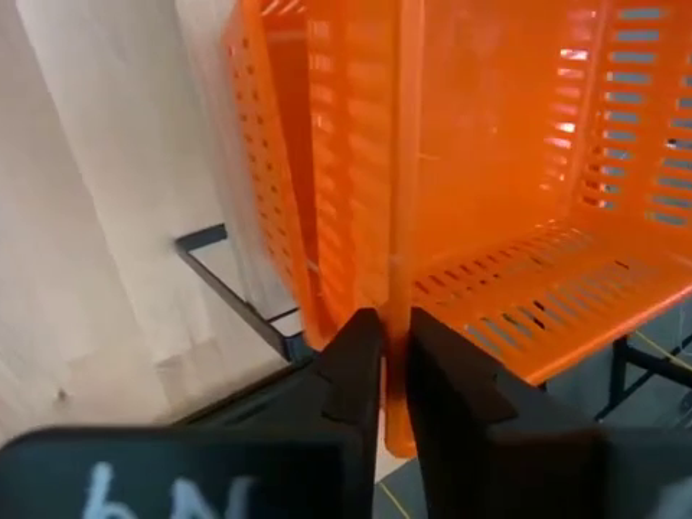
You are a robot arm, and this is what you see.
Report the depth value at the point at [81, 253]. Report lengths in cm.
28.6 cm

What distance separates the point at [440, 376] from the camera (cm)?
7.5 cm

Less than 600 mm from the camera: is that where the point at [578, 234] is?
yep

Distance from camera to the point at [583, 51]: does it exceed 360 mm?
nope

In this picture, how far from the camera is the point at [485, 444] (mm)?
59 mm

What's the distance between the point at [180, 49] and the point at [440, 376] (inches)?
11.4 in

